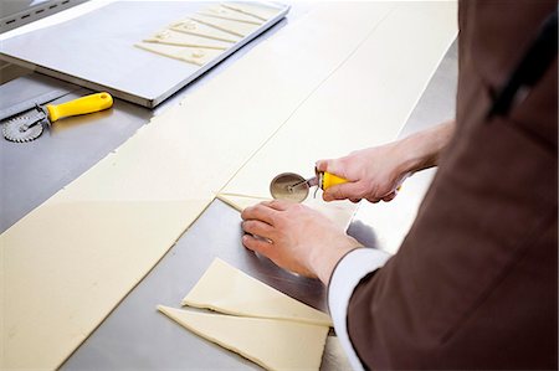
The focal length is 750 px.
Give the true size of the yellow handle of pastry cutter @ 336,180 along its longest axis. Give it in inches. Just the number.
4.0

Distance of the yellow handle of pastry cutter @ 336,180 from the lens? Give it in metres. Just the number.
0.968

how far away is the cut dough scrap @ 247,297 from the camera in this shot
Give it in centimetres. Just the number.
87.5

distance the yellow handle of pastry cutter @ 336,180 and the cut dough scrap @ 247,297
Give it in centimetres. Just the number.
20.0

